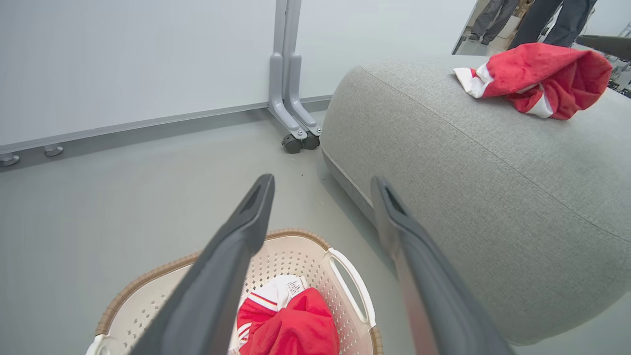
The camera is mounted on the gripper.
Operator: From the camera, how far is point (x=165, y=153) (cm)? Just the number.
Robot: 66.0
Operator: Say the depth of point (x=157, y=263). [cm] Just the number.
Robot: 44.6
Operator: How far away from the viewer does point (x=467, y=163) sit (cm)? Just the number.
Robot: 33.5
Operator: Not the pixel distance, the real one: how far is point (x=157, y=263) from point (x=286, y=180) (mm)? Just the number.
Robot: 345
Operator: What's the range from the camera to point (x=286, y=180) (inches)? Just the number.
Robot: 26.2
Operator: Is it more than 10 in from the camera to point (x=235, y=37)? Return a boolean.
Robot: True
